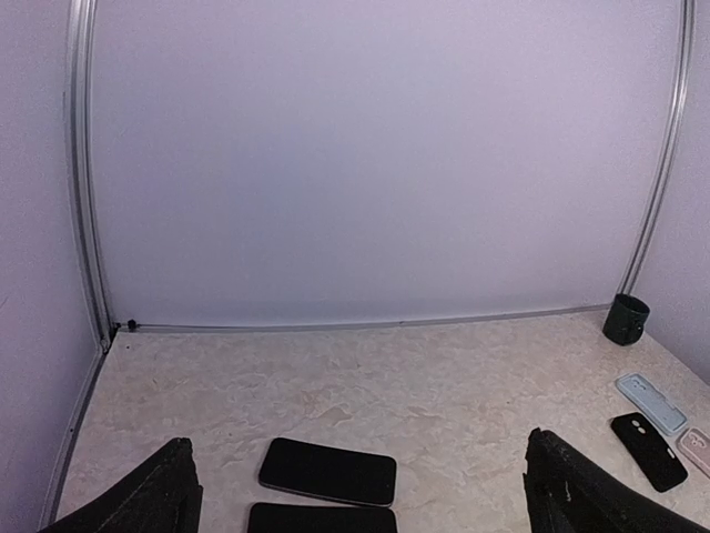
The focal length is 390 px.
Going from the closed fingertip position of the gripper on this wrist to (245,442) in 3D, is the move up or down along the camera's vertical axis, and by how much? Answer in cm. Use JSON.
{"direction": "down", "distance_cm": 15.6}

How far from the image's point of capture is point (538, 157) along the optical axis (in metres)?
0.656

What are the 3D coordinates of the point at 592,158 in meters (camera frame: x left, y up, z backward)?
(-0.489, 0.225, -0.689)

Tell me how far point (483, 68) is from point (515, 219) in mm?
289

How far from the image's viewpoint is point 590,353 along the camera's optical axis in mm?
660

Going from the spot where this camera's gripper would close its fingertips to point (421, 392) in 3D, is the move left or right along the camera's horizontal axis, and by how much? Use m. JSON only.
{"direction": "right", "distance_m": 0.091}

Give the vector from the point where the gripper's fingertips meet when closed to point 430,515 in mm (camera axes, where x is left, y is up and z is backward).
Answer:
(-78, -212, -259)

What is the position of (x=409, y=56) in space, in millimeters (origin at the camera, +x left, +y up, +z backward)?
(-80, 315, -525)

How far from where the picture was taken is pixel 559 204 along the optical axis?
2.351 feet

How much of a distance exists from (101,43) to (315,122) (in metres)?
0.340

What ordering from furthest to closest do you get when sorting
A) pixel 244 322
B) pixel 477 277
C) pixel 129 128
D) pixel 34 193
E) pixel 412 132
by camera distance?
pixel 477 277 → pixel 244 322 → pixel 412 132 → pixel 129 128 → pixel 34 193

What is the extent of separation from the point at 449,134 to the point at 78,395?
0.701m

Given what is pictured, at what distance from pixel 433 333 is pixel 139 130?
58.0 centimetres

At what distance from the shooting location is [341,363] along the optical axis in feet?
1.901

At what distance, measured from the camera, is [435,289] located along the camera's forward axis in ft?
2.376

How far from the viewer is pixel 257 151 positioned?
0.536 meters

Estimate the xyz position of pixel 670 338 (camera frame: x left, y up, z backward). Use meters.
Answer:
(-0.780, -0.176, -0.744)

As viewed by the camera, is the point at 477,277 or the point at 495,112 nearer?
the point at 495,112

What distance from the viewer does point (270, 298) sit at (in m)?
0.645

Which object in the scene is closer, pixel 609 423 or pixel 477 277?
pixel 609 423

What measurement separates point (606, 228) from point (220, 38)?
0.865m

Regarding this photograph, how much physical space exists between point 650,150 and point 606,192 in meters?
0.187

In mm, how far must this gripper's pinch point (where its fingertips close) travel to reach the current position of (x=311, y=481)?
335

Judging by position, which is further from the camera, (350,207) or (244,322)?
(244,322)

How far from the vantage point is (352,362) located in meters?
0.583

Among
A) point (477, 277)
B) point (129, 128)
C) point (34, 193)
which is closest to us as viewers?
point (34, 193)

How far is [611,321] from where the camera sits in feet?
2.330
